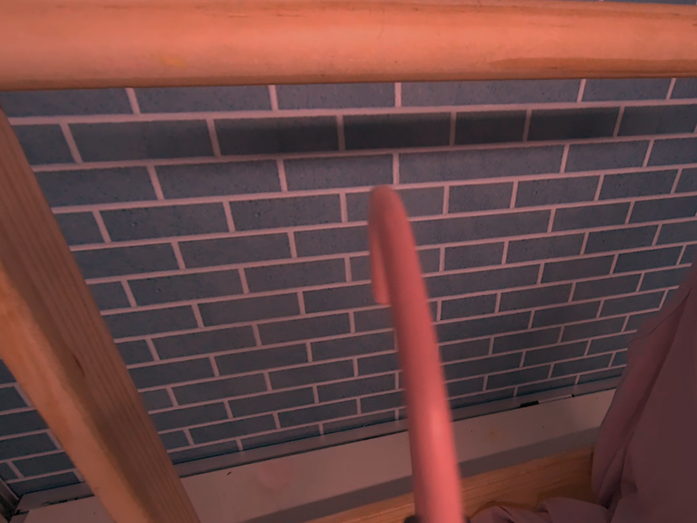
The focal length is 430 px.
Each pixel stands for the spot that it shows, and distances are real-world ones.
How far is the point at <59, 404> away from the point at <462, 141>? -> ~41.1 cm
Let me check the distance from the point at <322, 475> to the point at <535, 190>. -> ~47.1 cm
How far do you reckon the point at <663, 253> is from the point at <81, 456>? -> ~71.5 cm
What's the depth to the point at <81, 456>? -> ~22.7 cm
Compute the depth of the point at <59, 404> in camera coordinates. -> ~21.0 cm
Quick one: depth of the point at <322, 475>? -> ~63.1 cm
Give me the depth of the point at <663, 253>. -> ~59.0 cm
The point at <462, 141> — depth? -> ~48.0 cm
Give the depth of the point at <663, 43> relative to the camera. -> ~16.5 cm
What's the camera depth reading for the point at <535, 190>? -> ~51.9 cm
